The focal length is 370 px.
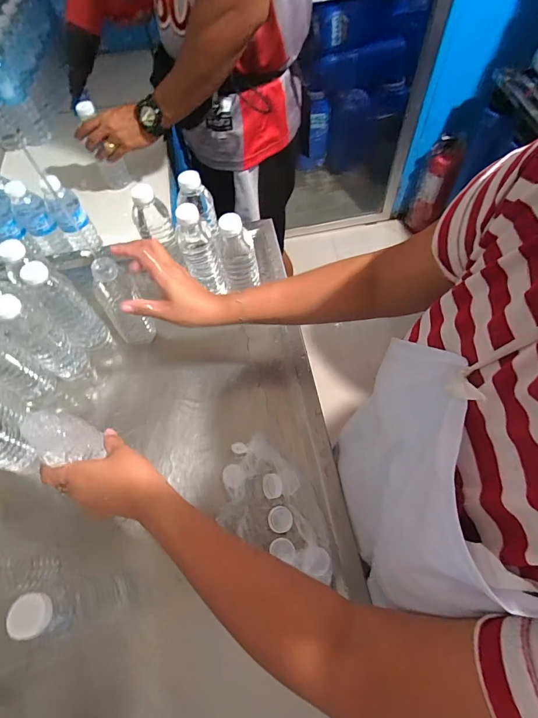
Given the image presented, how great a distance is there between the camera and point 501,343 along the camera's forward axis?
23.8cm

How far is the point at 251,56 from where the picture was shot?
0.65 m

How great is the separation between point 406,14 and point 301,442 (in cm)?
209.9

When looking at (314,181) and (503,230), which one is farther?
(314,181)

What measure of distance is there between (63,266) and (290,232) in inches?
52.47

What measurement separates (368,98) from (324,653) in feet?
7.78

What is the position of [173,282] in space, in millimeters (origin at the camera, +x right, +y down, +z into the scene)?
(-119, -95, 457)

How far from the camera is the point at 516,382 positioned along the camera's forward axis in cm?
22.3

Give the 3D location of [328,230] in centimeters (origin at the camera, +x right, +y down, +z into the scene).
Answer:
(30.5, -65.5, 187.8)

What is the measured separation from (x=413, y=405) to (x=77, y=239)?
68.0 centimetres

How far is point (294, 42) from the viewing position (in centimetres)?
69.7

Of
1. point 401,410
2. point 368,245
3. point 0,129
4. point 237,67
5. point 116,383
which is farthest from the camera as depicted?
point 368,245

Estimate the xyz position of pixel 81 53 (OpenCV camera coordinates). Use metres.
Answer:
(-0.533, -0.865, 1.044)

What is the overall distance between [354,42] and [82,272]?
179.3 centimetres

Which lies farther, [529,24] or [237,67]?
[529,24]

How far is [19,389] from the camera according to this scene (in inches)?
21.42

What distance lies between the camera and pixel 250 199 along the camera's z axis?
2.958 ft

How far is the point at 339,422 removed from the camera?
1.41 meters

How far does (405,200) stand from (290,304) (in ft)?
5.40

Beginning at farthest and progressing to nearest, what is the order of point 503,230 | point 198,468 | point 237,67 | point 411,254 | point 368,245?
point 368,245 > point 237,67 > point 198,468 > point 411,254 > point 503,230

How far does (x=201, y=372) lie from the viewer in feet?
1.97

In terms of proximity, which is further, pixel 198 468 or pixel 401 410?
pixel 198 468

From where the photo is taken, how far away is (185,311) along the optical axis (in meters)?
0.47
